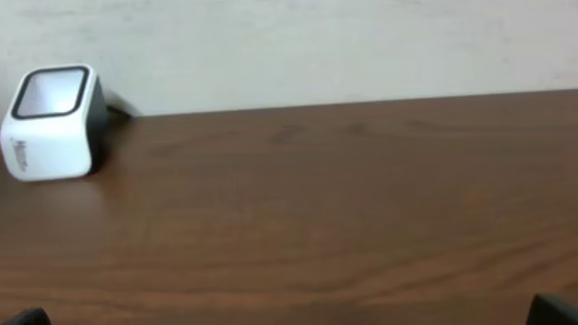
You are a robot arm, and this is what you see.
Question: depth check: point <301, 40> vs point <315, 232>, which is farther
Answer: Point <301, 40>

Question: If I drew a straight line from point <301, 40> to point <403, 2>, how long would it be?
Answer: 127 mm

Question: Of point <233, 312> and point <179, 28>, is the latter farther from the camera? Reply YES or NO.
Answer: YES

Question: So is point <200, 7> further from the camera than 230 mm, would you say? Reply YES or NO.
Answer: YES

Question: Kindly provide the distance between point <561, 268> and point <315, 232>.
Answer: 179 mm

Question: Identify whichever of point <561, 268> and point <403, 2> lies farther from the camera.
Answer: Point <403, 2>

Question: how far between point <179, 28> and point <233, 312>
Answer: 372 mm

